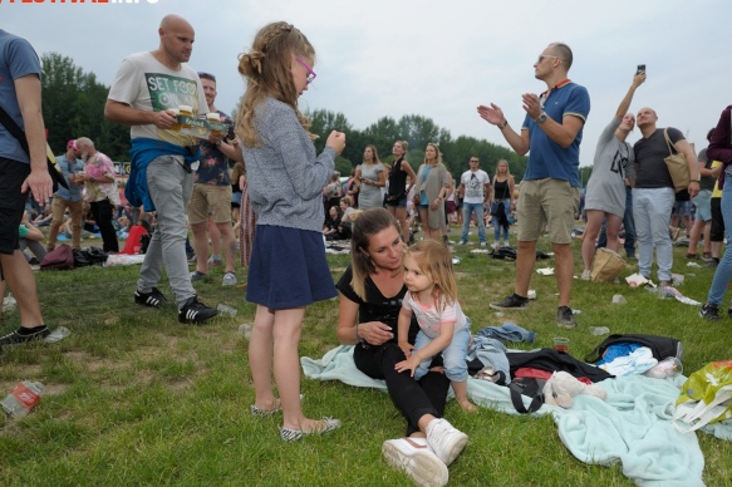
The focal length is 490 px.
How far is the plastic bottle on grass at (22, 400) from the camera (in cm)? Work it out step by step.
Endpoints: (8, 414), (40, 382)
Physical size ≈ 24.3 cm
Size in pixels = sqrt((40 - 8)^2 + (414 - 382)^2) = 45 px
Distance = focal length * physical size / size in pixels = 490 * 24.3 / 45 = 264.6 cm
